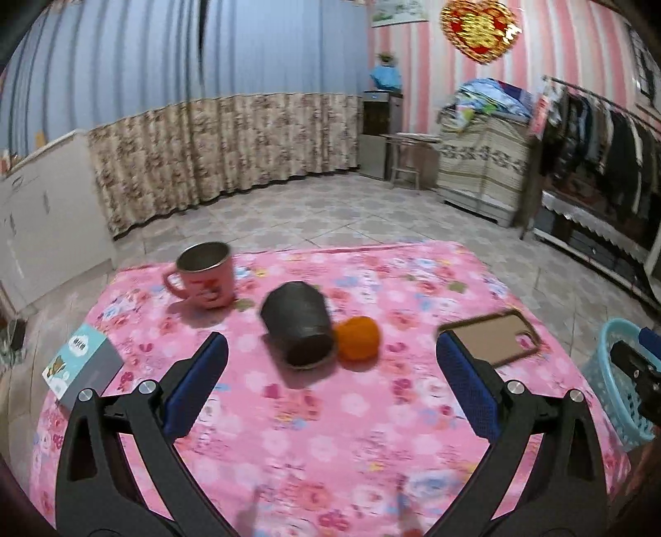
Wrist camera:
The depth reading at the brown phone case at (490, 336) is 0.261 m.
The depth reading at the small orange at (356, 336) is 0.235 m.
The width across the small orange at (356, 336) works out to 0.042 m.
